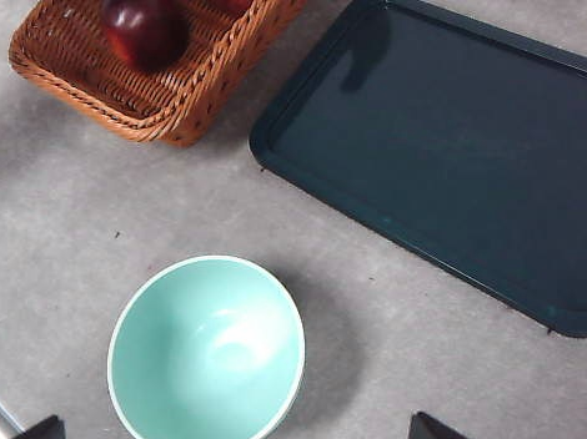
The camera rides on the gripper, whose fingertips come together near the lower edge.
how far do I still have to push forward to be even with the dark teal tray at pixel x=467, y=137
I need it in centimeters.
~27.3 cm
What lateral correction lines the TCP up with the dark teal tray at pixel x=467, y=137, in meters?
right: 0.148 m
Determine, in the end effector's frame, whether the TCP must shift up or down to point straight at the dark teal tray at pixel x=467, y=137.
up
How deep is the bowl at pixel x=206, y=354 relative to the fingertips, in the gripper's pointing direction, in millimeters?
~231 mm
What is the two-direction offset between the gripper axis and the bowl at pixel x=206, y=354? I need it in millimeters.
left: 21 mm, down: 99 mm
